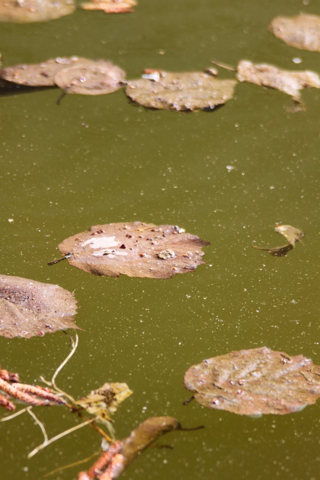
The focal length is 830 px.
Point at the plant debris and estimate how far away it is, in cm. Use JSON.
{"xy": [135, 250], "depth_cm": 37.4}
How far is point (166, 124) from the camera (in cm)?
46.9
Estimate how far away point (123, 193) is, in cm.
41.6
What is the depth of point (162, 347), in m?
0.339
